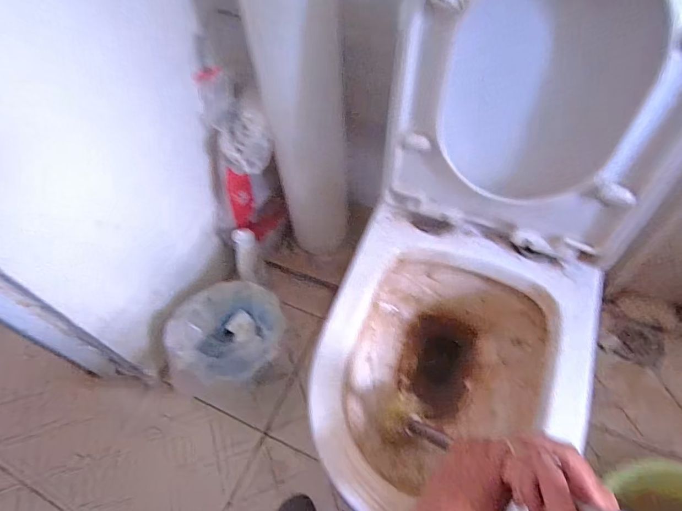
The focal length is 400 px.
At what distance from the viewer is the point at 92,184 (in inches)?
26.15

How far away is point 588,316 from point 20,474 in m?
1.13

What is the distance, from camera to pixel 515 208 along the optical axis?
1.898 feet

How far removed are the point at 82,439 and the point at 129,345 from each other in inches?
10.24

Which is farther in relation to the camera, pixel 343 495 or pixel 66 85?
pixel 66 85

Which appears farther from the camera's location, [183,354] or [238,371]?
[238,371]

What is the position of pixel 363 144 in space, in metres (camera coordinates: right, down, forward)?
(0.049, -0.243, 0.868)

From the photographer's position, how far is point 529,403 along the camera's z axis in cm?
60.0

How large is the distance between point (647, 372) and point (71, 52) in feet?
3.99

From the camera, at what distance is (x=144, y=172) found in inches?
29.21

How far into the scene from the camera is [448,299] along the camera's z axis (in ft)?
2.31

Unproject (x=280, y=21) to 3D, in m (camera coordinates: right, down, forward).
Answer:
(-0.093, -0.362, 0.615)

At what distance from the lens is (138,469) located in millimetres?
841

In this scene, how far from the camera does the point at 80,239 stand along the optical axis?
664 mm

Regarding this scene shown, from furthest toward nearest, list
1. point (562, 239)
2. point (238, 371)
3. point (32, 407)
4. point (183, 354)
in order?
point (32, 407)
point (238, 371)
point (183, 354)
point (562, 239)

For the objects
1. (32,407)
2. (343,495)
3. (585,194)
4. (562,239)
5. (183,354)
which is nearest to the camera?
(343,495)

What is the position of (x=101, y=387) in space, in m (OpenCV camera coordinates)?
(-0.566, 0.311, 0.937)

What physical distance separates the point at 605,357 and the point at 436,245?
1.769 feet

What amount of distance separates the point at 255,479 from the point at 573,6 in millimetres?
932

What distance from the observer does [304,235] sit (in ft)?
3.48

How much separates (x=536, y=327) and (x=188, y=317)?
66.3 centimetres

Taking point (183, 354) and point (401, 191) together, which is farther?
point (183, 354)

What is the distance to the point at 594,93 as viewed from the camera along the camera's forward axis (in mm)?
442
